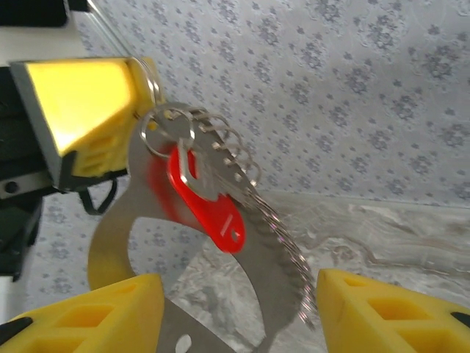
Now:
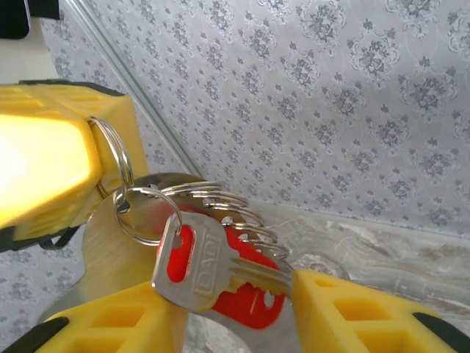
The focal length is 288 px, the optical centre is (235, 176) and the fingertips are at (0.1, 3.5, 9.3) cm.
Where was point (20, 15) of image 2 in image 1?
[56, 9]
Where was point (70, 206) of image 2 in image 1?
[114, 137]
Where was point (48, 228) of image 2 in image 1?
[96, 167]
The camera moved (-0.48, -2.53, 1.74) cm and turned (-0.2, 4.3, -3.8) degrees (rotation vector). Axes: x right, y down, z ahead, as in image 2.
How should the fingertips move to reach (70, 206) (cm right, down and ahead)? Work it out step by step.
Same point in image 1: (114, 137)
Lens distortion: small
Without the rotation = (114, 137) rotated by (0.2, -4.3, 3.8) degrees = (91, 126)
Shift in y = 126 - 206 = -80 px
Pixels from centre = 126 - 176 = -50 px
Depth = (focal length * move down - pixels from centre * move ahead) / shift = (288 * (-2.53) - (-50) * 1.74) / (-80) = (-728.64 - (-87)) / (-80) = -641.64 / (-80) = 8.0 cm
Right of the camera = (x - centre x) * depth / focal length = (70 - 235) * 8.0 / 288 = -4.6 cm
Down from the camera = (y - centre y) * depth / focal length = (206 - 176) * 8.0 / 288 = 0.8 cm
Offset = (right, down, depth) - fingertips = (-4.6, 0.8, 8.0) - (0.1, 3.5, 9.3) = (-4.7, -2.7, -1.3) cm
Would the fingertips close on that exact spot? no
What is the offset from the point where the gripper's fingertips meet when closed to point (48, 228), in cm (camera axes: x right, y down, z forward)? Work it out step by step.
Same point in image 1: (96, 167)
Lens distortion: small
Without the rotation = (96, 167) rotated by (0.2, -4.3, 3.8) degrees = (69, 155)
Shift in y = 155 - 228 = -73 px
Pixels from centre = 155 - 176 = -21 px
Depth = (focal length * move down - pixels from centre * move ahead) / shift = (288 * (-2.53) - (-21) * 1.74) / (-73) = (-728.64 - (-36.54)) / (-73) = -692.1 / (-73) = 9.5 cm
Right of the camera = (x - centre x) * depth / focal length = (48 - 235) * 9.5 / 288 = -6.2 cm
Down from the camera = (y - centre y) * depth / focal length = (228 - 176) * 9.5 / 288 = 1.7 cm
Offset = (right, down, depth) - fingertips = (-6.2, 1.7, 9.5) - (0.1, 3.5, 9.3) = (-6.3, -1.8, 0.2) cm
Would the fingertips close on that exact spot? no
